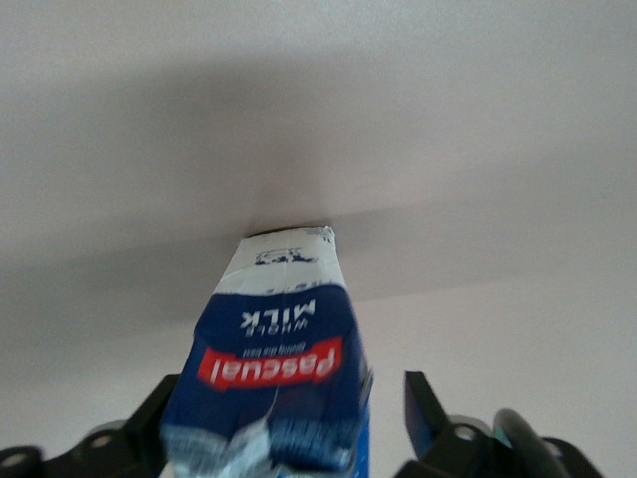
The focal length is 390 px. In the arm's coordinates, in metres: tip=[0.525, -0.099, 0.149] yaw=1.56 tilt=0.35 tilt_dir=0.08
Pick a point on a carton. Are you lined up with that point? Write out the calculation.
Carton: pixel (280, 369)
Spot straight below the gripper: (297, 237)
Gap right in the image ≈ -0.003 m
Gap up in the image ≈ 0.028 m (measured parallel to the ground, though from here the point appears below the landing spot)
Image right, in the arm's axes = (cos(yaw), sin(yaw)) = (cos(1.56), sin(1.56)) = (0.011, 1.000)
Image up, in the arm's axes = (-sin(yaw), cos(yaw)) = (-1.000, 0.011)
Move = gap right × image right + gap up × image up = -0.003 × (0.011, 1.000) + 0.028 × (-1.000, 0.011) = (-0.028, -0.003) m
Target = tip + move = (0.525, -0.099) + (-0.028, -0.003) = (0.497, -0.102) m
Length of the move = √((-0.028)² + (-0.003)²) = 0.028 m
Lined up (within 0.02 m)? 0.028 ≥ 0.02, so no
